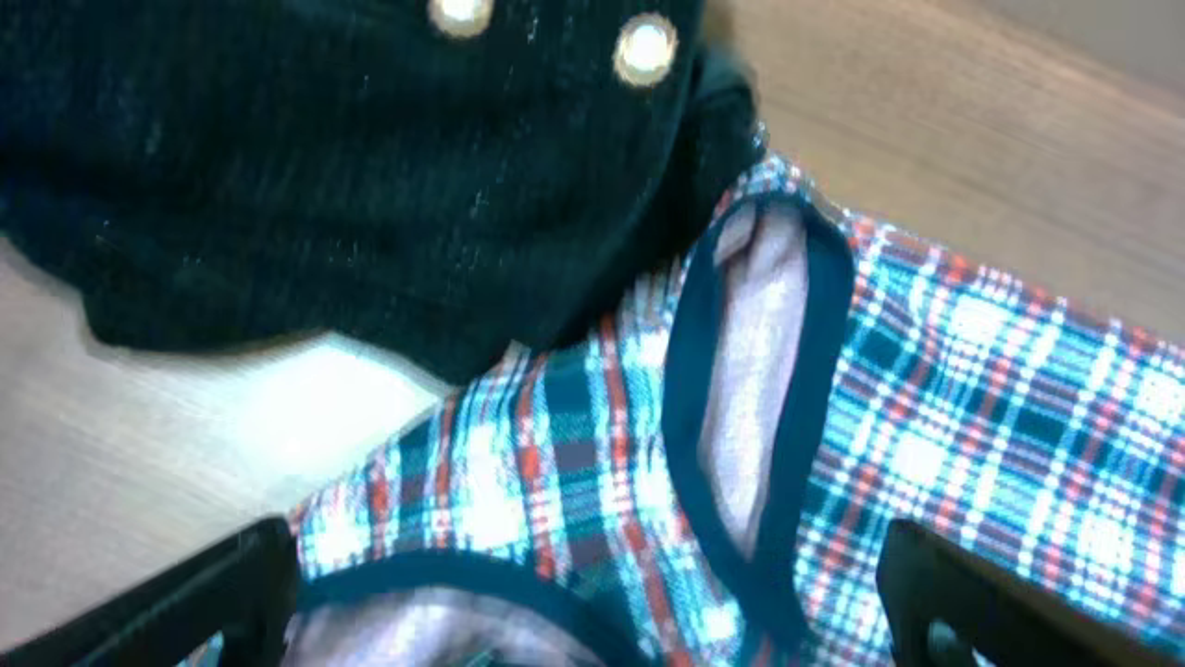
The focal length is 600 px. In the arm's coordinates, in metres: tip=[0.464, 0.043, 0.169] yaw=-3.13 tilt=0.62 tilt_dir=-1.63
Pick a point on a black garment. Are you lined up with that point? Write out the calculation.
Black garment: pixel (293, 165)
Spot straight below the gripper: (572, 474)
Error right in the picture ≈ -0.103 m
Error up in the picture ≈ 0.111 m
Picture right, in the arm's axes = (cos(yaw), sin(yaw)) = (cos(-3.13), sin(-3.13)) = (-1.000, -0.012)
Picture up, in the arm's axes = (-sin(yaw), cos(yaw)) = (0.012, -1.000)
Move = error right * picture right + error up * picture up = -0.103 * (-1.000, -0.012) + 0.111 * (0.012, -1.000) = (0.104, -0.110) m
Target = tip + move = (0.464, 0.043) + (0.104, -0.110) = (0.568, -0.067) m
Length of the move = sqrt(0.104^2 + (-0.110)^2) = 0.151 m
Lined up (within 0.02 m)? 0.151 >= 0.02, so no
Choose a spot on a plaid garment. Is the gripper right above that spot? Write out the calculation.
Plaid garment: pixel (1002, 427)
Spot straight below the gripper: (572, 474)
Error right in the picture ≈ 0.204 m
Error up in the picture ≈ 0.022 m
Picture right, in the arm's axes = (cos(yaw), sin(yaw)) = (cos(-3.13), sin(-3.13)) = (-1.000, -0.012)
Picture up, in the arm's axes = (-sin(yaw), cos(yaw)) = (0.012, -1.000)
Move = error right * picture right + error up * picture up = 0.204 * (-1.000, -0.012) + 0.022 * (0.012, -1.000) = (-0.204, -0.024) m
Target = tip + move = (0.464, 0.043) + (-0.204, -0.024) = (0.260, 0.019) m
Length of the move = sqrt((-0.204)^2 + (-0.024)^2) = 0.205 m
Lined up (within 0.02 m)? 0.205 >= 0.02, so no
